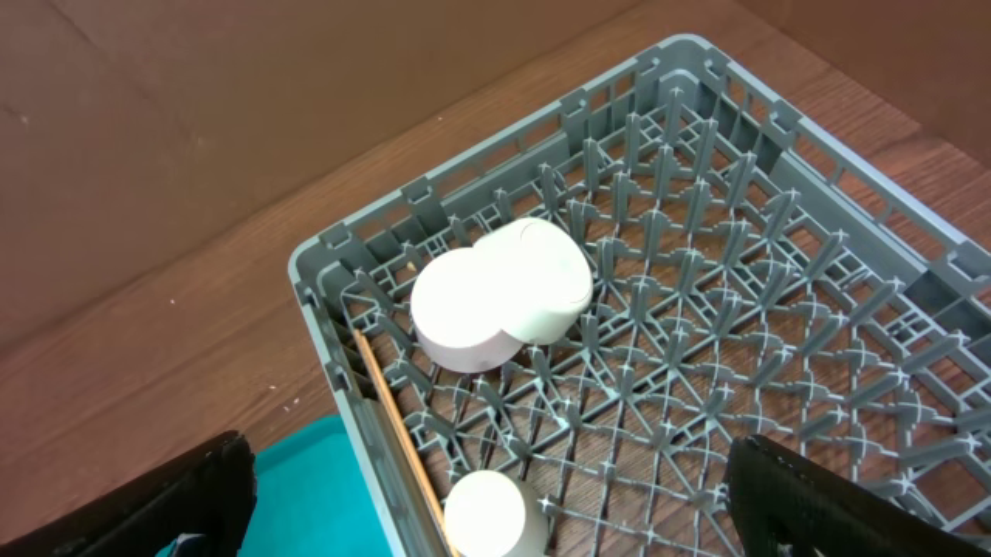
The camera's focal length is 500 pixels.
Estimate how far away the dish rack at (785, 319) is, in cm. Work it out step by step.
Physical span ≈ 57.1 cm
Opposite edges: (298, 295), (979, 295)
Span in pixels = 979 - 298 = 681 px
Depth = focal length × physical span / span in pixels = 500 × 57.1 / 681 = 41.9 cm
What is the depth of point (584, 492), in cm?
43.5
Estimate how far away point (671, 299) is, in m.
0.488
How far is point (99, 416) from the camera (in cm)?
58.5
